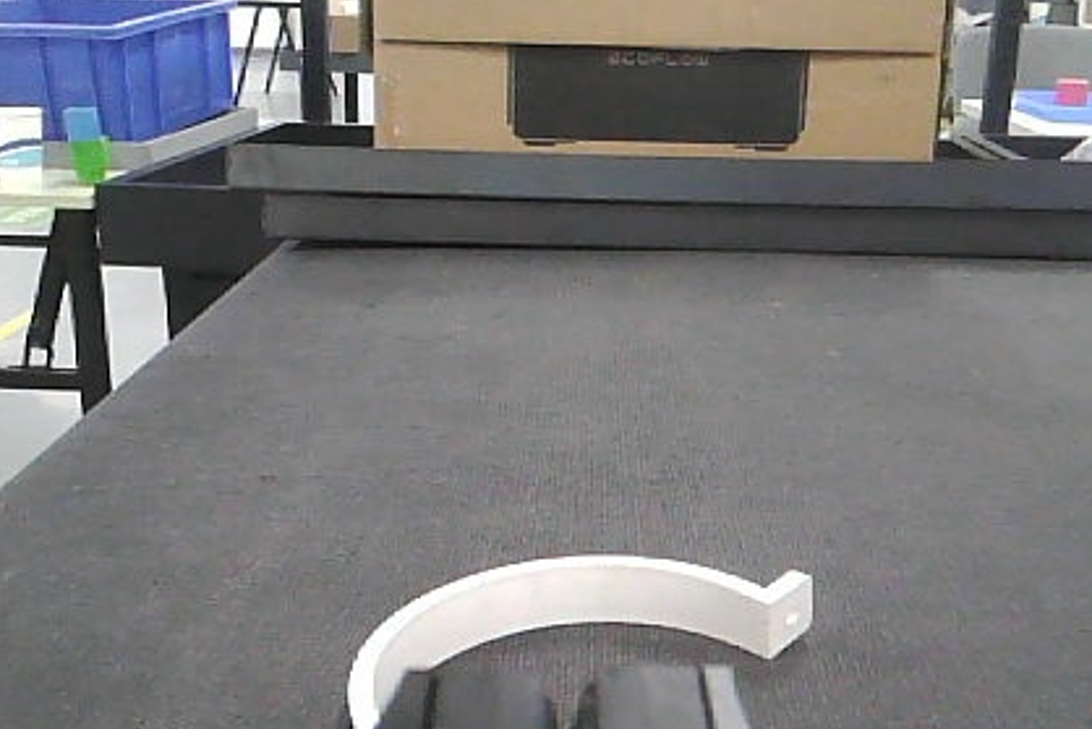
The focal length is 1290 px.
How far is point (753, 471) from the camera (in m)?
0.63
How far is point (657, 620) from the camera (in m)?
0.48
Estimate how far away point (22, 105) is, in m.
1.62
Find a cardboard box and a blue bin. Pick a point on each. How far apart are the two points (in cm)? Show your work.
Cardboard box: at (568, 14), depth ≈ 103.1 cm
Blue bin: at (144, 58), depth ≈ 166.7 cm
Gap across the image ≈ 54.6 cm
Depth gap = 166.7 − 103.1 = 63.6 cm
Total distance = √(gap across the image² + depth gap²) = √(54.6² + 63.6²) = 83.8 cm
